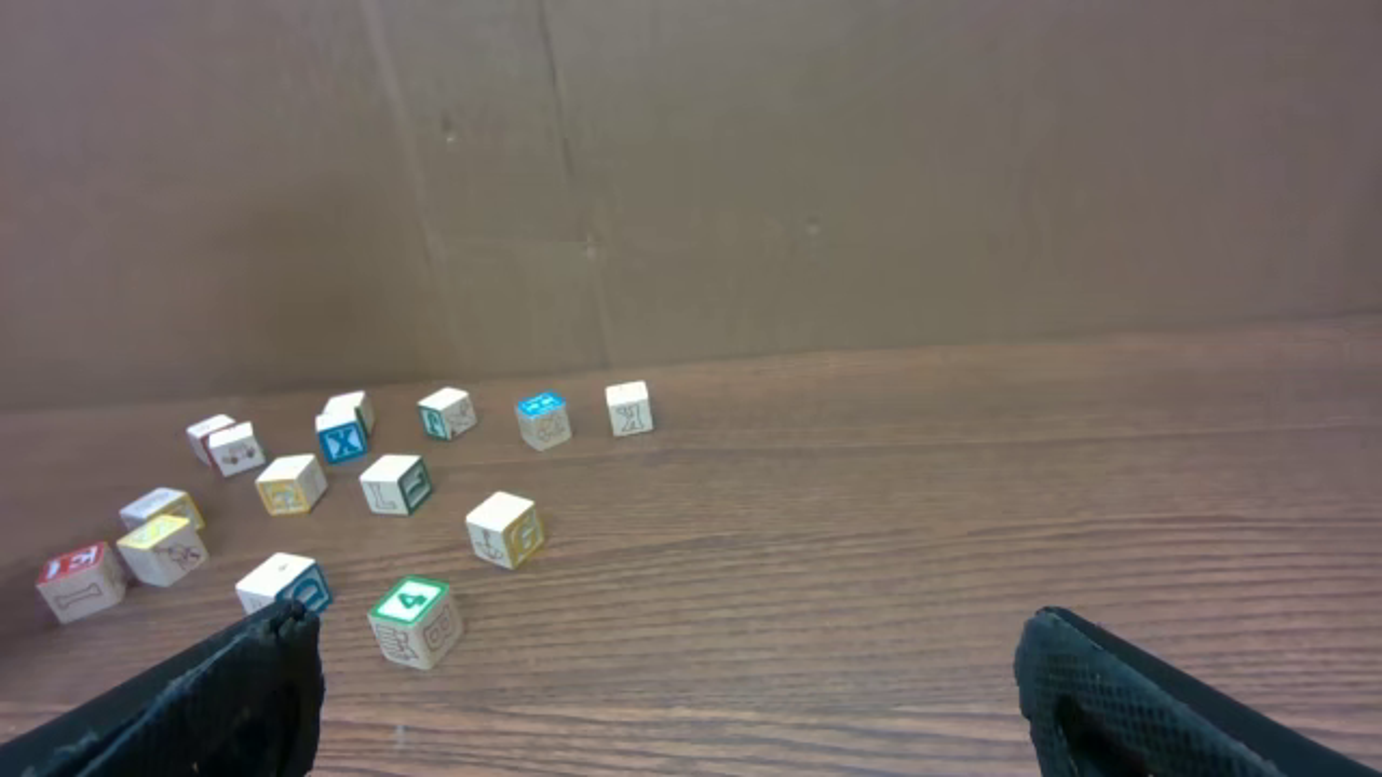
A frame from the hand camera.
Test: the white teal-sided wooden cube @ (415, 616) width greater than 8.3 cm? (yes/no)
No.
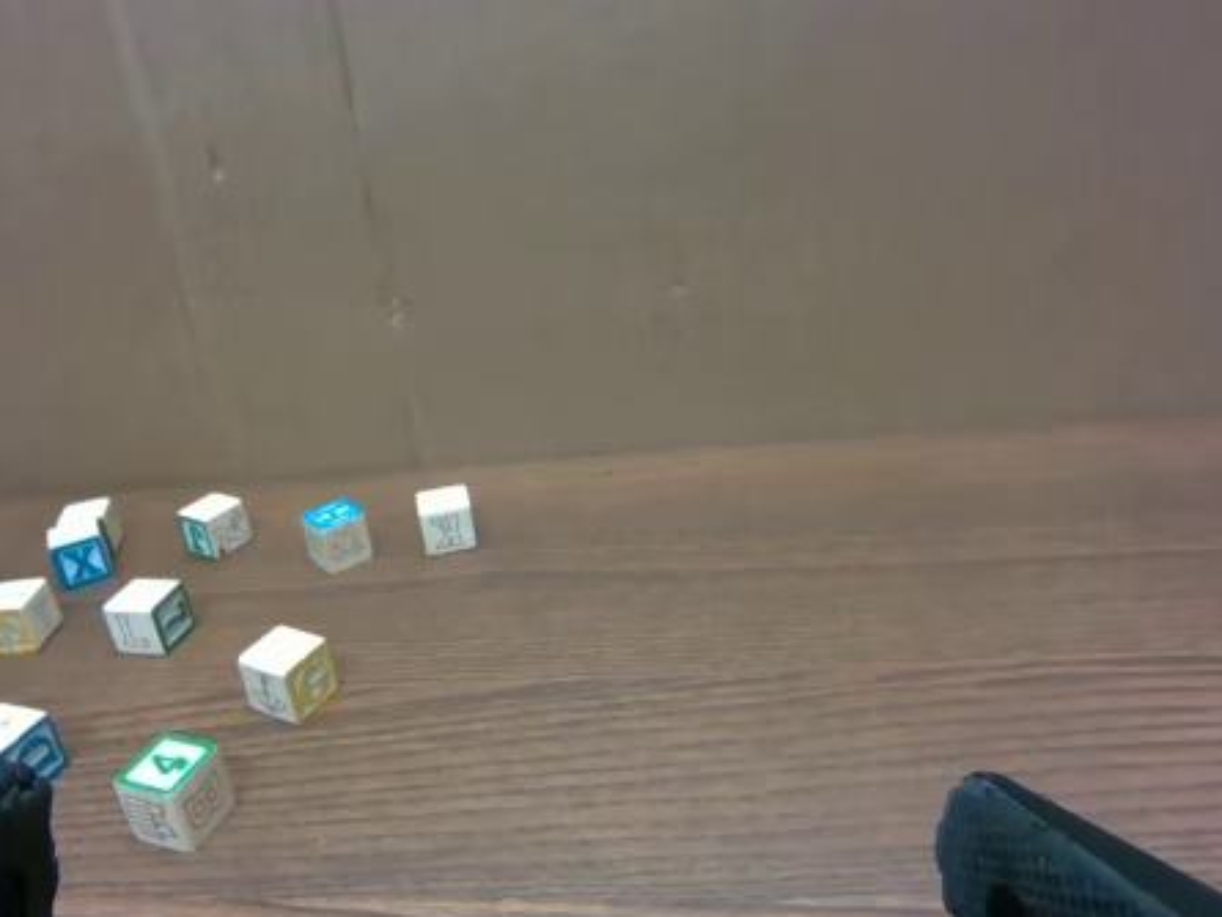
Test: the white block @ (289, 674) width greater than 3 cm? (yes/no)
Yes.
